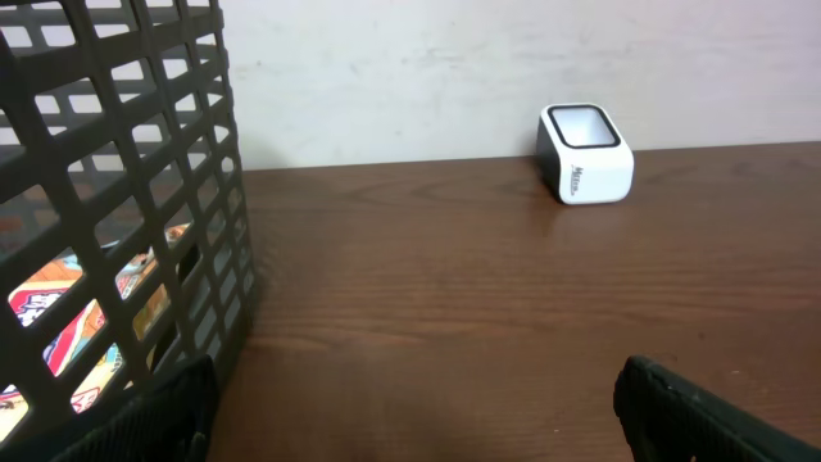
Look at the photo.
Ignoring left-right and up-down, how far ahead of the fingers along the approach axis is the scanner? [cm] 38.5 centimeters
Relative to the hand, does the scanner fall on the left or right? right
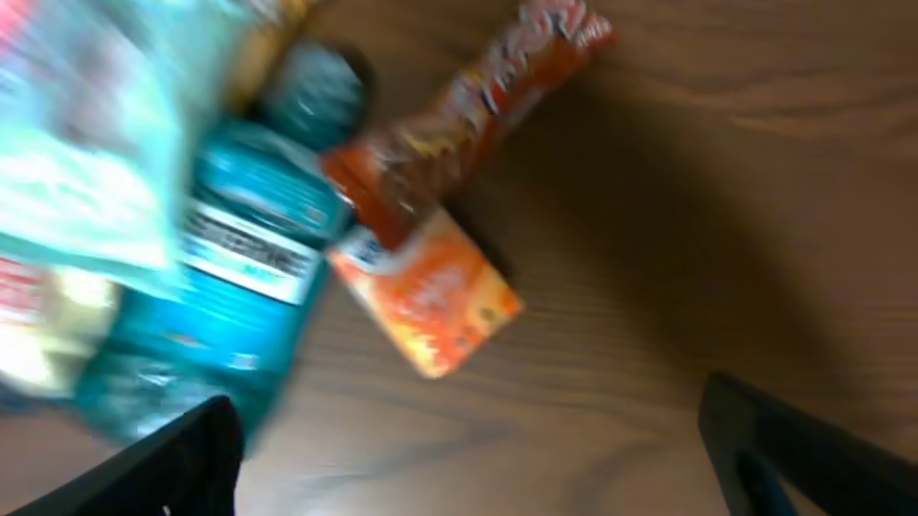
Ignoring left-right and up-down, how far ahead of the fingers along the approach axis is the orange box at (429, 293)? [cm] 10.6 centimeters
Relative to the hand, does the orange box fall on the left or right? left
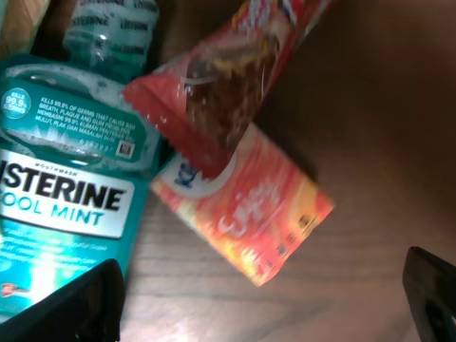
Ignoring left-right and up-down, how far ahead of the fingers along the approach axis is the orange packet at (249, 214)? [cm] 5.0 centimeters
Relative to the hand, does the red wrapper at (210, 95) fall on the left or right? left
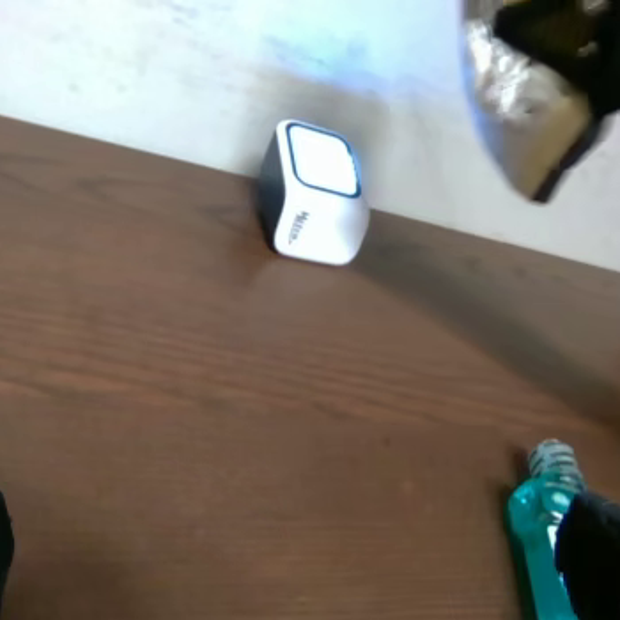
Ignoring left-right and up-down, how far ahead of the fingers along the approach axis is the bag at (516, 98)? [cm] 29.1 centimeters
Relative to the hand, does the bag at (516, 98) fall on the left or right? right
